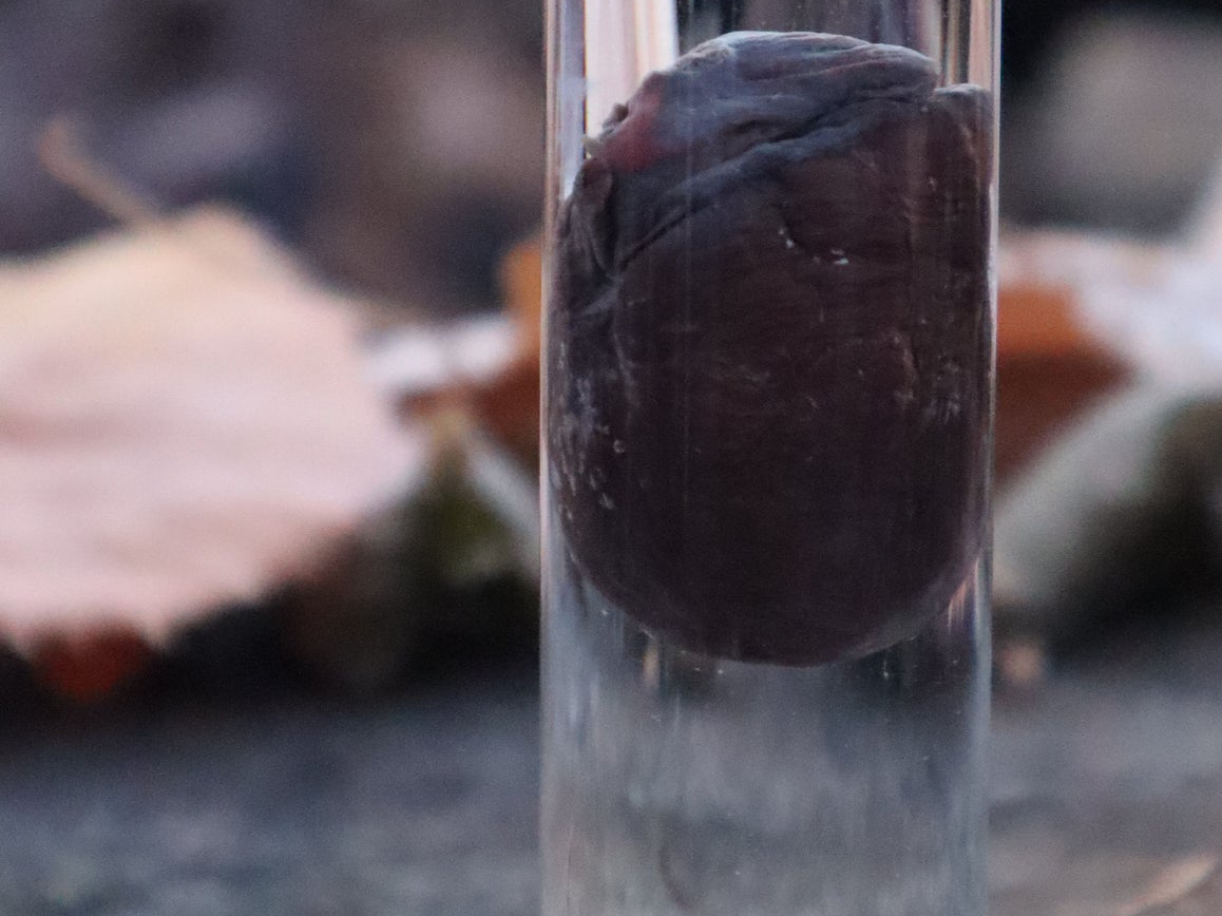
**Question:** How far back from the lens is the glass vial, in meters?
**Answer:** I'd estimate 0.180 meters.

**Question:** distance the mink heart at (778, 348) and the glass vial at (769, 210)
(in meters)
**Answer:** roughly 0.007 meters

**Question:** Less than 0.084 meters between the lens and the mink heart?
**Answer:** no

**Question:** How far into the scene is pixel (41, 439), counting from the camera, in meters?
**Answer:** About 0.236 meters.

